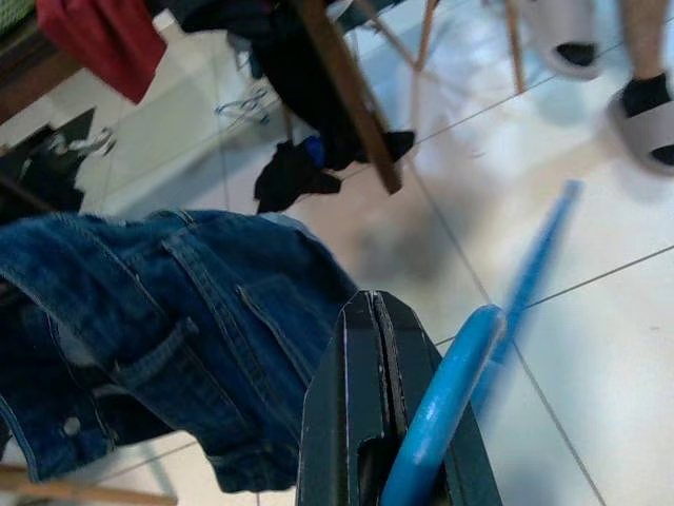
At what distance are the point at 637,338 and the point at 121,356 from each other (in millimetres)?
760

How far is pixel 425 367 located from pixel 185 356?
8.20 inches

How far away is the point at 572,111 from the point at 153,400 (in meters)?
1.039

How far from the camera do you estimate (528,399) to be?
2.313 ft

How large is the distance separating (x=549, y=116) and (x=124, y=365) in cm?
103.3

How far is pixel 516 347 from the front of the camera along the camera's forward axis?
75.1 cm

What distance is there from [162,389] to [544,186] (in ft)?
2.833

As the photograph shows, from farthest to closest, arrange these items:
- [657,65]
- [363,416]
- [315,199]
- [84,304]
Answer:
[315,199] → [657,65] → [84,304] → [363,416]

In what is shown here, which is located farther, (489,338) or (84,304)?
(84,304)

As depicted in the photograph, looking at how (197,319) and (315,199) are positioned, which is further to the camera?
(315,199)

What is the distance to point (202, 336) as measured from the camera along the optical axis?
10.16 inches

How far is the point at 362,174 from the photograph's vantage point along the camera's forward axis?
3.754ft

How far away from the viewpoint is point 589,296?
2.454 feet

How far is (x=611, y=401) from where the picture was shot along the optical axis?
660 mm

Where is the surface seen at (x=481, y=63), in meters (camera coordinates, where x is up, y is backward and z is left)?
(0.512, -1.185, -0.400)

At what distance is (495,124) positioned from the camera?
1.041 metres

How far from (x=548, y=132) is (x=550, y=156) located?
76 millimetres

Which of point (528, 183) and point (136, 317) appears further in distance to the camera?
point (528, 183)

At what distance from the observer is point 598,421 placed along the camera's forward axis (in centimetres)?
65.3

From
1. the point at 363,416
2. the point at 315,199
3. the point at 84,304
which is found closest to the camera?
the point at 363,416

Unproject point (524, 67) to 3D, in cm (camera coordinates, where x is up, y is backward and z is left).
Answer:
(46.9, -110.9, -48.7)

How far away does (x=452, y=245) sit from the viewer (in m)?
0.905

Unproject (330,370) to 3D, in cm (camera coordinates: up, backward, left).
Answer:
(-2.2, -7.7, 0.1)
